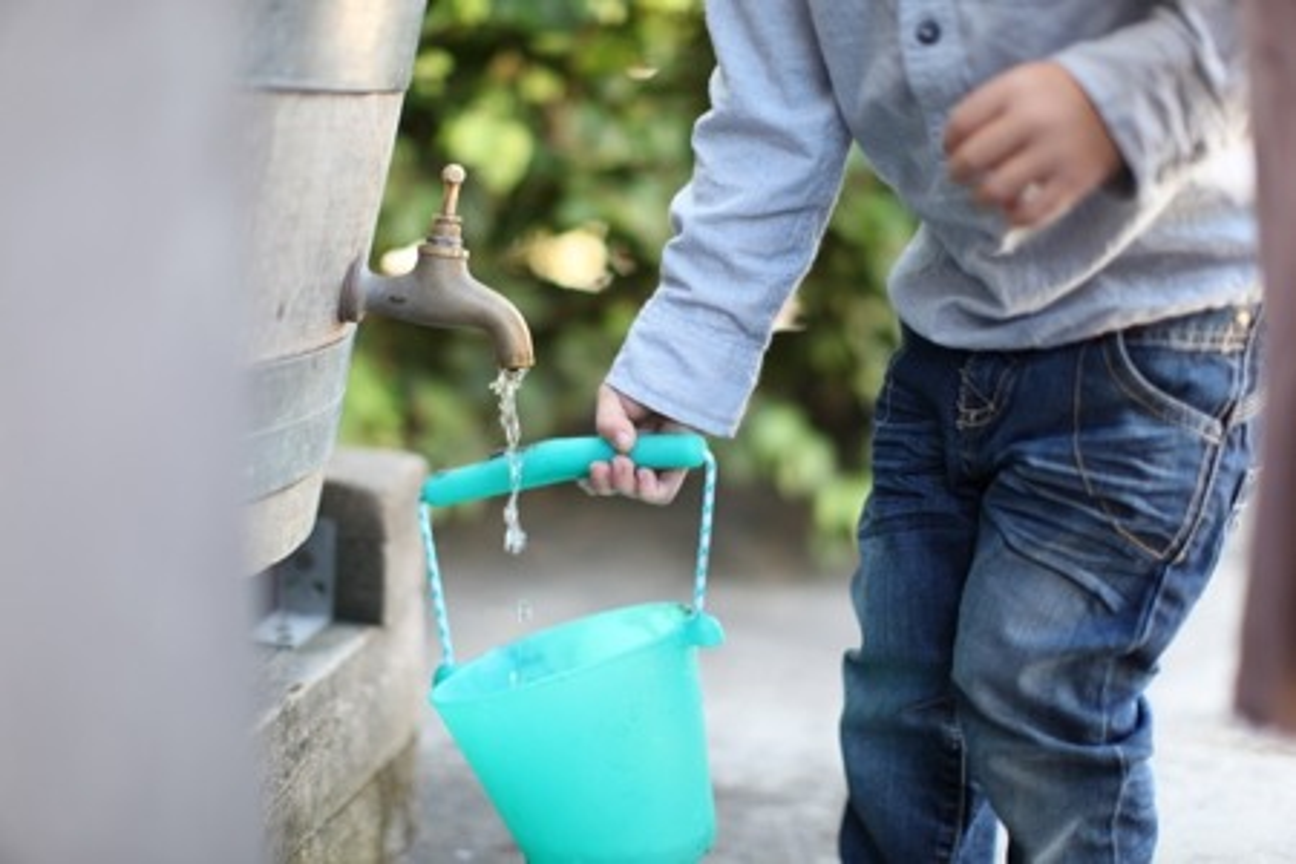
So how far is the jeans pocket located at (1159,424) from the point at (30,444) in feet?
1.9 ft.

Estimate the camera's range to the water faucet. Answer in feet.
5.9 ft.

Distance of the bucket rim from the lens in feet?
5.8 ft.

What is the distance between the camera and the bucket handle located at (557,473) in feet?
6.0 ft.

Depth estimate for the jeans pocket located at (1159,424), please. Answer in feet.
5.6 ft.

